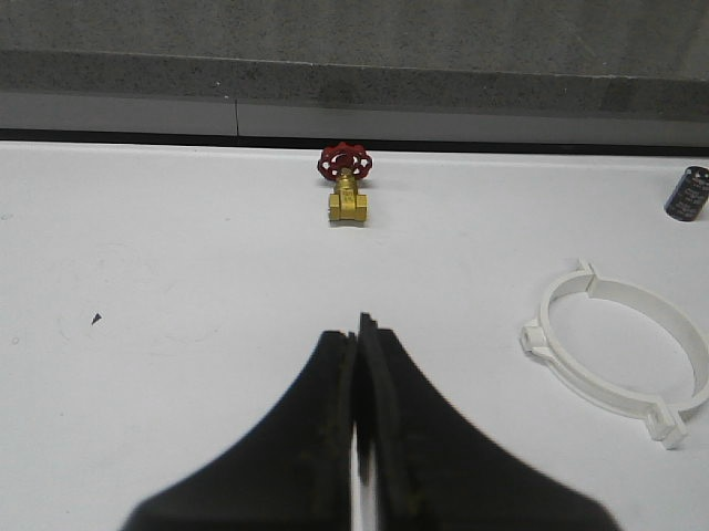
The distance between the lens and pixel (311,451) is 7.3 cm.
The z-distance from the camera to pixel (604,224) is 52.6 cm.
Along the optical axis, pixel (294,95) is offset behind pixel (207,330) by 14.4 cm.
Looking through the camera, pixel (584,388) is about 37.1 cm away.
